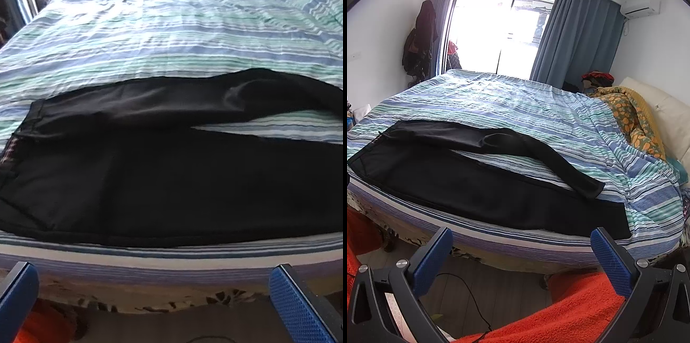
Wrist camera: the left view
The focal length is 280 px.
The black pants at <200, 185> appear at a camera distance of 38.0 centimetres.
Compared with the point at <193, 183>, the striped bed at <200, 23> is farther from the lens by 48.0 centimetres.
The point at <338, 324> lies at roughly 6.5 centimetres from the camera.
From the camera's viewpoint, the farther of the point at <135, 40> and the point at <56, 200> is the point at <135, 40>.
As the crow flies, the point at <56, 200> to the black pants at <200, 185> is 20.2 centimetres.
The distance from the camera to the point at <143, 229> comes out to 33.8 centimetres.
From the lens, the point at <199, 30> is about 80.8 centimetres away.
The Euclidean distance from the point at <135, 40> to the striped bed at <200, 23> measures 25.5 centimetres.
